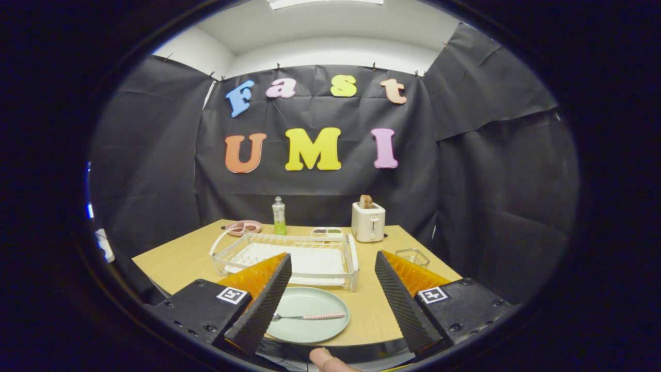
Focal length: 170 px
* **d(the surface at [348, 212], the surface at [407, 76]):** 144.7 centimeters
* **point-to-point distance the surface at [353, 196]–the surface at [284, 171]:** 48.1 centimeters
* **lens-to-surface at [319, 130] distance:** 103.1 centimeters
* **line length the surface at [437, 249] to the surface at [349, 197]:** 81.2 centimeters
